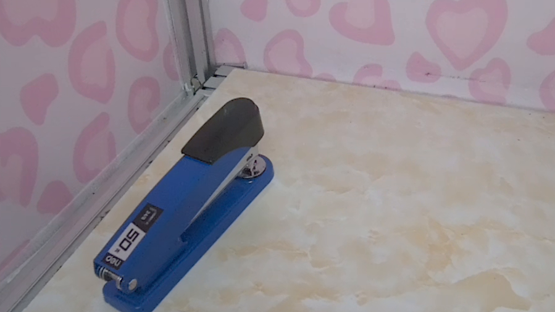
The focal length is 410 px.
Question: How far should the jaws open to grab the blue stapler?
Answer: roughly 5.2 cm

